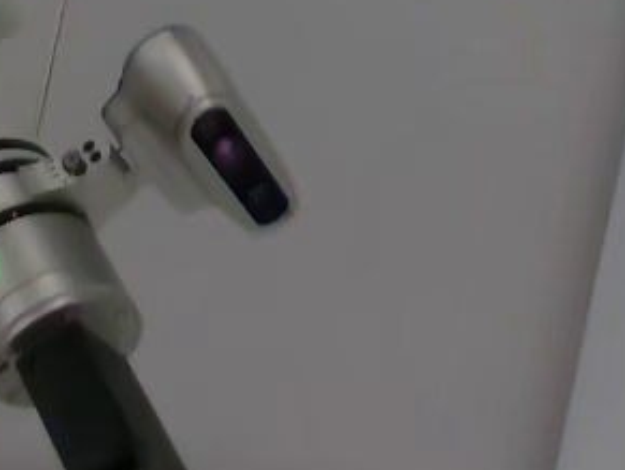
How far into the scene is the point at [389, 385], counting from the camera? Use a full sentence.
Measured from the camera, the point at [389, 385] is 32.0 inches away.

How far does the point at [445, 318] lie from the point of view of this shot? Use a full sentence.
The point at [445, 318] has a depth from the camera of 32.1 inches.

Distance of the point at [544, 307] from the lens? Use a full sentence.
From the viewpoint of this photo, the point at [544, 307] is 32.9 inches away.

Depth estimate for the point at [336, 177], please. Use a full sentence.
The distance between the camera and the point at [336, 177] comes out to 30.7 inches.

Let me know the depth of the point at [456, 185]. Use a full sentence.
The distance between the lens and the point at [456, 185] is 31.7 inches.

